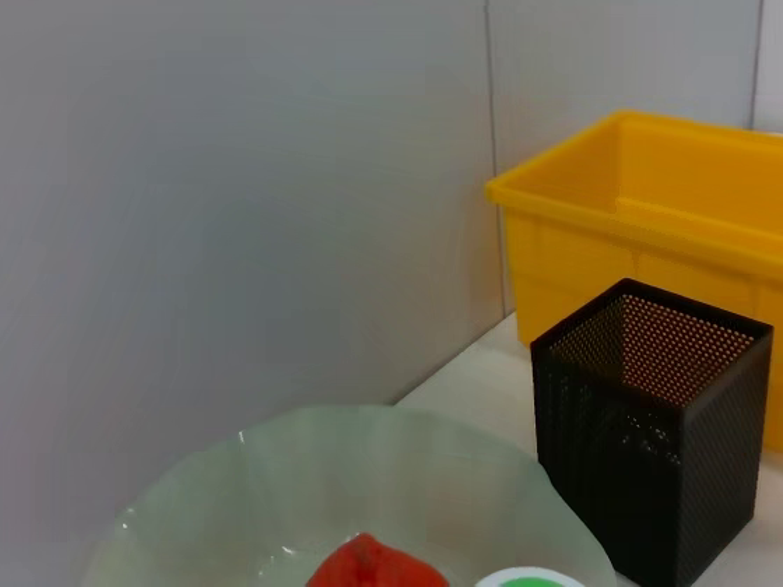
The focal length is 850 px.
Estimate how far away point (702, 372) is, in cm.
38.9
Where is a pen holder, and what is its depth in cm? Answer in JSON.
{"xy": [650, 435], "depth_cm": 33.9}
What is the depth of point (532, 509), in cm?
37.1
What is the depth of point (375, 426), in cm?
42.4
